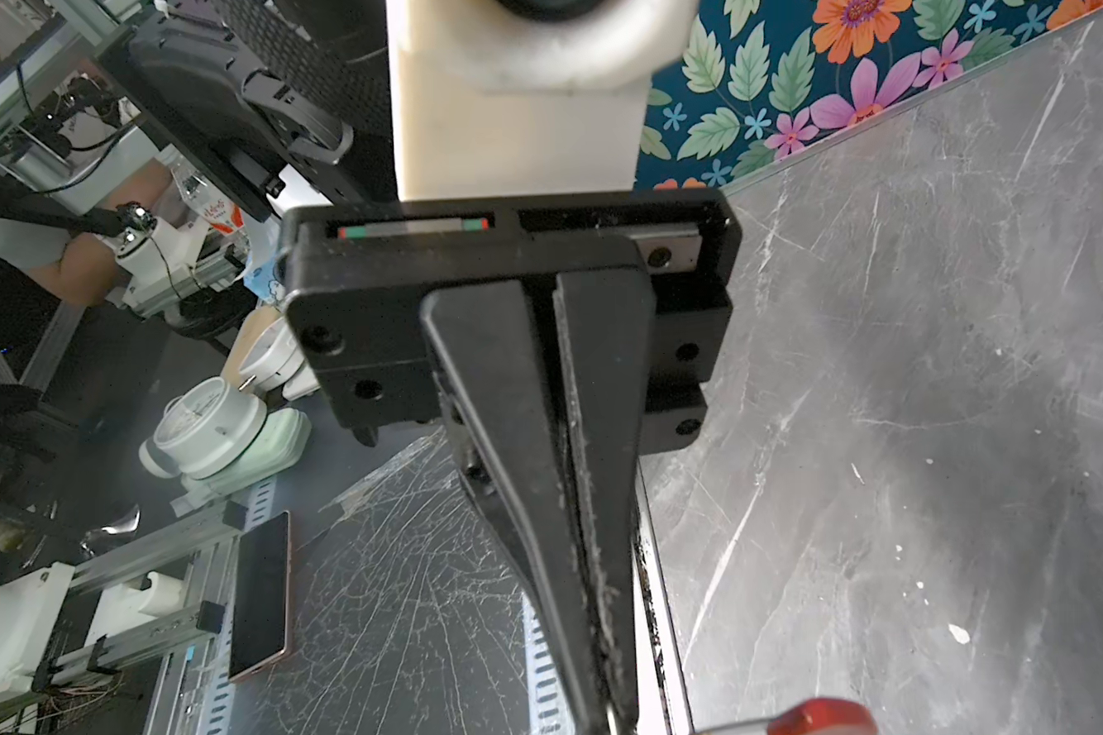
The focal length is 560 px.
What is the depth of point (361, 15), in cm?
14.3
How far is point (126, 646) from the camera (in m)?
0.633
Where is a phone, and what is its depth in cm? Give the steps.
Pixel: (259, 641)
Edge pixels: (260, 525), (260, 670)
Size in the image = 670 - 525 = 145 px
Real size ~ 16.1 cm
Distance from the camera = focal length * real size / size in the image = 560 * 16.1 / 145 = 62.2 cm
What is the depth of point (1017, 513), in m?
0.386
